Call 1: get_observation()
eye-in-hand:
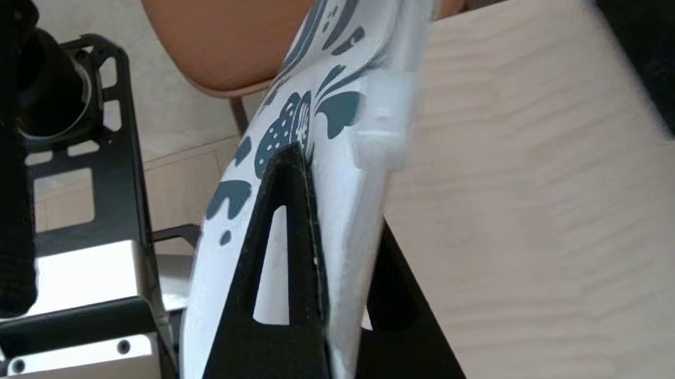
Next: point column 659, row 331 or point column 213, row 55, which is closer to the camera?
point column 659, row 331

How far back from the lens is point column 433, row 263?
~11.8 inches

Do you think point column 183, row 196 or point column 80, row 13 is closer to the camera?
point column 183, row 196

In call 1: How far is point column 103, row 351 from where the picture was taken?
~18.3 inches

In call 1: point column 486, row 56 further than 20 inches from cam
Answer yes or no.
no

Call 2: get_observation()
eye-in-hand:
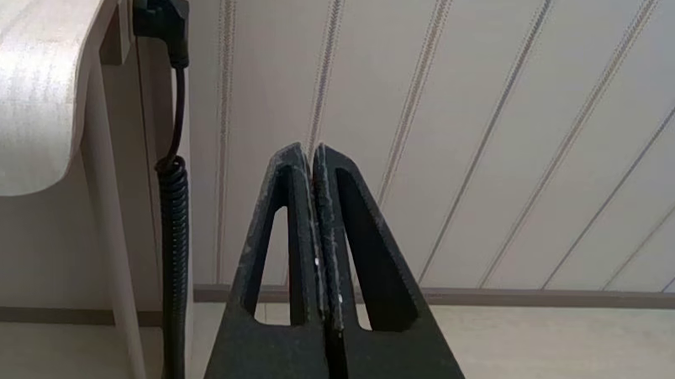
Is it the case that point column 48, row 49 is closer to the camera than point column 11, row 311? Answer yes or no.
yes

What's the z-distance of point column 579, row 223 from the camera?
~37.6 inches

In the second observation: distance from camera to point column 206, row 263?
~37.2 inches

